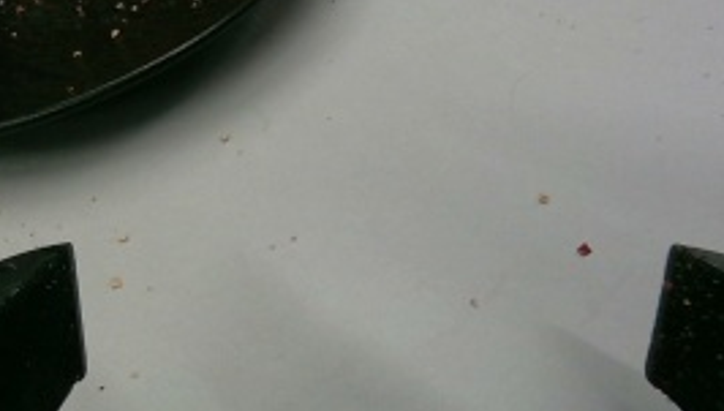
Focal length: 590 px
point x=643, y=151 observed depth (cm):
14.4
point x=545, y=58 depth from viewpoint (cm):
16.8
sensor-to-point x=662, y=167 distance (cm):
14.1
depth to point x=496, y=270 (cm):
12.9
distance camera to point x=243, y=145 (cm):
16.2
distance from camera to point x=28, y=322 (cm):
7.3
